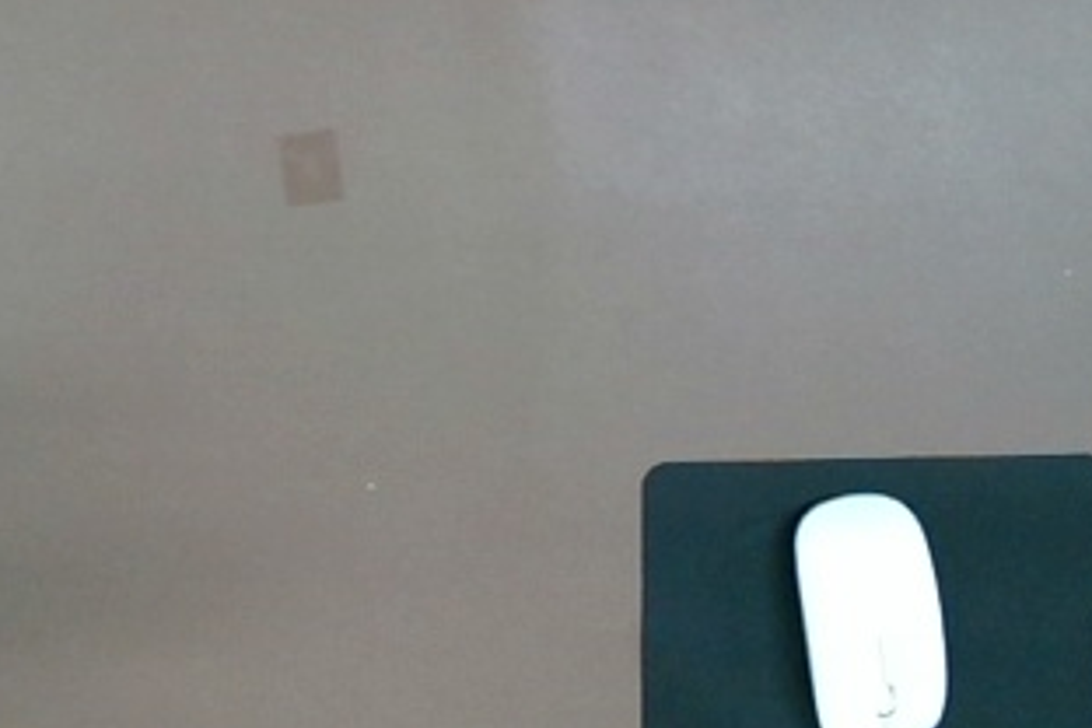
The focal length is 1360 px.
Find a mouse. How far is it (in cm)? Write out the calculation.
Position in the image: (866, 551)
Edge pixels: (807, 630), (939, 613)
Size in the image = √((939 - 807)² + (630 - 613)²) = 133 px
Real size ≈ 5.9 cm
Depth = focal length · real size / size in the image = 1360 · 5.9 / 133 = 60.3 cm
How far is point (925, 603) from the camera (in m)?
0.584
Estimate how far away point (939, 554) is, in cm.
59.6
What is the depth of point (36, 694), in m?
0.577
